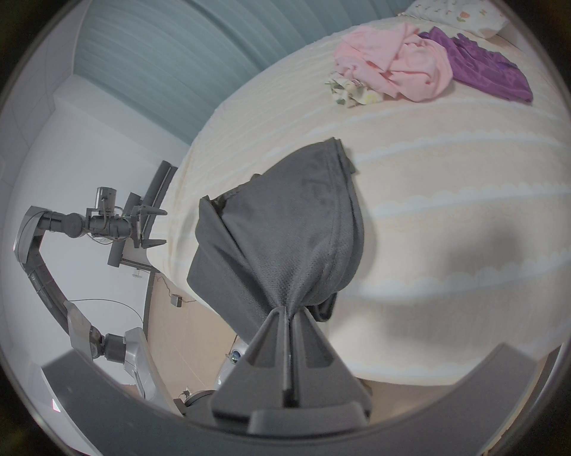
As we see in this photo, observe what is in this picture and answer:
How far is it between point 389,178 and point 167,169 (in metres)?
2.683

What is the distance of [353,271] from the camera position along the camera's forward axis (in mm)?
132

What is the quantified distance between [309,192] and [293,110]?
0.881 feet

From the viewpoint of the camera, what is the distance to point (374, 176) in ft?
0.505

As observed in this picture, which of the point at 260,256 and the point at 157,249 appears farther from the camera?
the point at 157,249

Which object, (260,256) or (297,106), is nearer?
(260,256)

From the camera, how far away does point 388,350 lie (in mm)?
94

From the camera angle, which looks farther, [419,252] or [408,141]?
[408,141]

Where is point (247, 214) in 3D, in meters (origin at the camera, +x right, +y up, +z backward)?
(-0.054, 0.020, -0.217)

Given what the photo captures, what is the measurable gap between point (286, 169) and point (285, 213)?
0.210 ft

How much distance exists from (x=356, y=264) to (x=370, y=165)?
0.384 ft

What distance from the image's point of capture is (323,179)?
16.9cm

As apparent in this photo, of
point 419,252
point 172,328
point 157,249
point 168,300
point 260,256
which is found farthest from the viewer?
point 168,300

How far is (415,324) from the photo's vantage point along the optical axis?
0.293 feet

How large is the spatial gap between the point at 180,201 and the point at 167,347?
2025mm

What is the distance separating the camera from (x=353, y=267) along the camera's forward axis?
131mm

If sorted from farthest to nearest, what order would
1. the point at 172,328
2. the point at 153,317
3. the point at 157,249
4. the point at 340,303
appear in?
the point at 153,317 → the point at 172,328 → the point at 157,249 → the point at 340,303

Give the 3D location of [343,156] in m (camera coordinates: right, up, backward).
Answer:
(0.069, 0.086, -0.167)

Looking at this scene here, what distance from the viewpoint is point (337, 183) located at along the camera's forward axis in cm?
15.6

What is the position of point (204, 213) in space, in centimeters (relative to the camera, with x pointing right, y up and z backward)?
(-15.0, 2.8, -26.6)

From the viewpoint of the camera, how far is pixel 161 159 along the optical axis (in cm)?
179.8

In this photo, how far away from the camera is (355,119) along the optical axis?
0.194 meters

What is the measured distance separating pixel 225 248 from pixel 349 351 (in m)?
0.192
